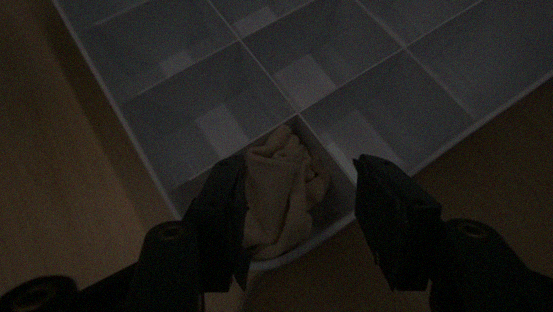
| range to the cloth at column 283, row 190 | 14.9 centimeters |
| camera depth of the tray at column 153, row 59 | 24.1 centimeters |
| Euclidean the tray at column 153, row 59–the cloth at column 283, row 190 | 16.5 centimeters |
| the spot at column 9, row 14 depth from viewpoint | 27.1 centimeters |
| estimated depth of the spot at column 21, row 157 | 22.4 centimeters |
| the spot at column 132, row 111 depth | 17.5 centimeters |
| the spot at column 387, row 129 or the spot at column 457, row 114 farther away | The spot at column 387, row 129 |
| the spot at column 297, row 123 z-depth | 17.4 centimeters |
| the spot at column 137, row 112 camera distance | 18.5 centimeters |
